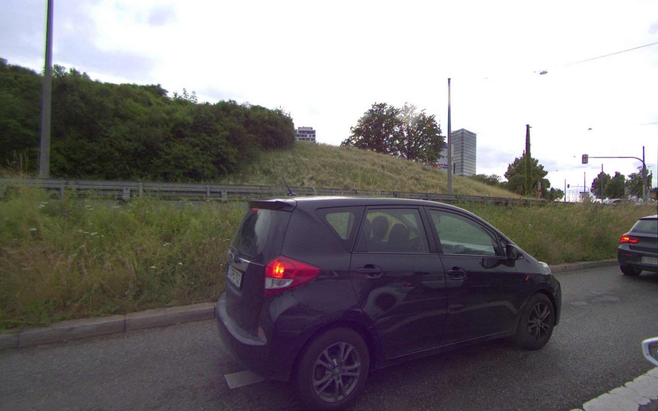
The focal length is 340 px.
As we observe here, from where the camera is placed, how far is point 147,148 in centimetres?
2058

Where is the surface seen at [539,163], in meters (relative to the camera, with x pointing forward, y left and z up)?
(71.74, -44.27, 9.13)

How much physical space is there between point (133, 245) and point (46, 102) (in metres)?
16.7

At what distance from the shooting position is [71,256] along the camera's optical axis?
4792mm

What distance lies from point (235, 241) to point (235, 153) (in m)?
24.1

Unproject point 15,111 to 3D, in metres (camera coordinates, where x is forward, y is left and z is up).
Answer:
(16.72, 15.64, 4.58)

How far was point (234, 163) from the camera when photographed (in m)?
25.7

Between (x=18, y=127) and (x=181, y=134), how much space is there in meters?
8.09

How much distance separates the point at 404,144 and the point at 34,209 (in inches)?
1884

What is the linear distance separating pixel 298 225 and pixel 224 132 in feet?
76.2

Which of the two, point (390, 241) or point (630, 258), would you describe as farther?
point (630, 258)

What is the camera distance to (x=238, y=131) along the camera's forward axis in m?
25.9

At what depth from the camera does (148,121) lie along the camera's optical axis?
70.1 ft

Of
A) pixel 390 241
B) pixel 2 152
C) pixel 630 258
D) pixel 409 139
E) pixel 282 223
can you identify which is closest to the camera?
pixel 282 223

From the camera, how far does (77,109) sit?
59.1ft

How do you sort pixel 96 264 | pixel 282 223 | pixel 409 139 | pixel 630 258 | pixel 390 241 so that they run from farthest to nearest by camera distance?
pixel 409 139
pixel 630 258
pixel 96 264
pixel 390 241
pixel 282 223

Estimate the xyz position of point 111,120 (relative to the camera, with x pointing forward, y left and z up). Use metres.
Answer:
(20.19, 13.18, 5.06)

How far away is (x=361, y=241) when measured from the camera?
12.4ft

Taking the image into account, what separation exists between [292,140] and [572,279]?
3318 centimetres

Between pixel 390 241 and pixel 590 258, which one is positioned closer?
pixel 390 241

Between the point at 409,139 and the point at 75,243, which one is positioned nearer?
the point at 75,243

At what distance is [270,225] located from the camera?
2.41 metres

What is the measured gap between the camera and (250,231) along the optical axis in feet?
7.74
